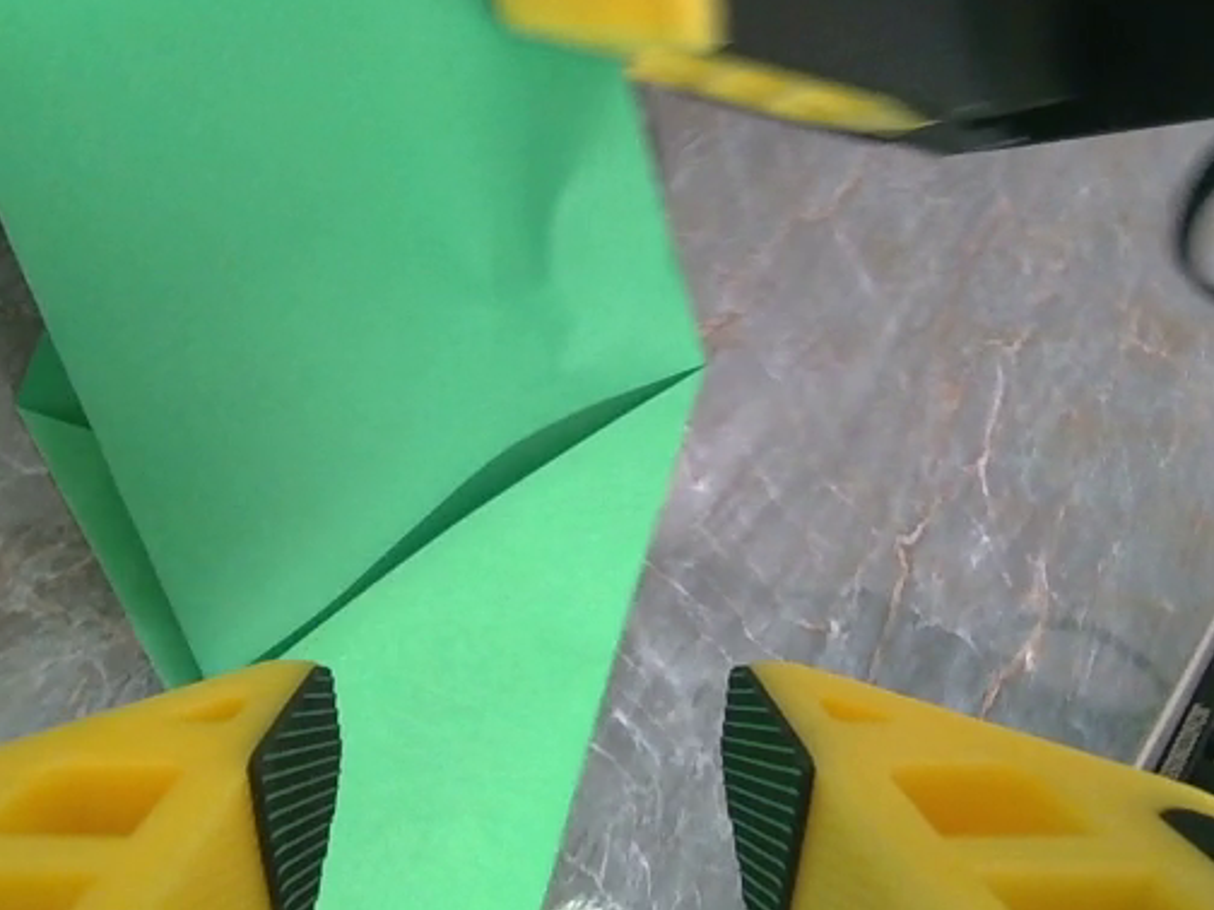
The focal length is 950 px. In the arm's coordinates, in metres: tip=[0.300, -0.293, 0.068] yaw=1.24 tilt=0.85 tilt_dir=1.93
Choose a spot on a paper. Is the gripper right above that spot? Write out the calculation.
Paper: pixel (314, 232)
Going straight down, the gripper lands at: (281, 612)
Error right in the image ≈ 0.003 m
Error up in the image ≈ 0.055 m
Image right, in the arm's axes = (cos(yaw), sin(yaw)) = (cos(1.24), sin(1.24)) = (0.325, 0.946)
Image up, in the arm's axes = (-sin(yaw), cos(yaw)) = (-0.946, 0.325)
Move = error right × image right + error up × image up = 0.003 × (0.325, 0.946) + 0.055 × (-0.946, 0.325) = (-0.051, 0.021) m
Target = tip + move = (0.300, -0.293) + (-0.051, 0.021) = (0.249, -0.272) m
Distance to move = √((-0.051)² + 0.021²) = 0.055 m
Lined up (within 0.02 m)? 0.055 ≥ 0.02, so no
